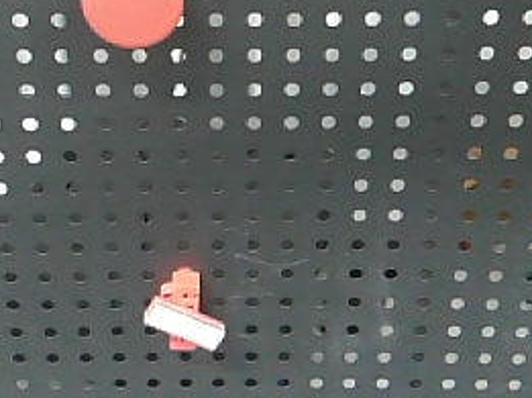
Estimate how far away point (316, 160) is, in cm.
43.3
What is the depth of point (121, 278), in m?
0.459
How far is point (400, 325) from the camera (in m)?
0.471
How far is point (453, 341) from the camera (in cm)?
47.7
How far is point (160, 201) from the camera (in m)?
0.443
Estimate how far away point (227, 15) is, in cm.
40.3
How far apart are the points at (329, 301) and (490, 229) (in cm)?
8.0
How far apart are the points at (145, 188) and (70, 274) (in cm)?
5.7
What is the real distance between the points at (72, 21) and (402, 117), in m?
0.143
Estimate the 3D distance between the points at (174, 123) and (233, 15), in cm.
5.5
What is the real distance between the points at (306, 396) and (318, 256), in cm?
8.2
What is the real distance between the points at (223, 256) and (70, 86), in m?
0.106
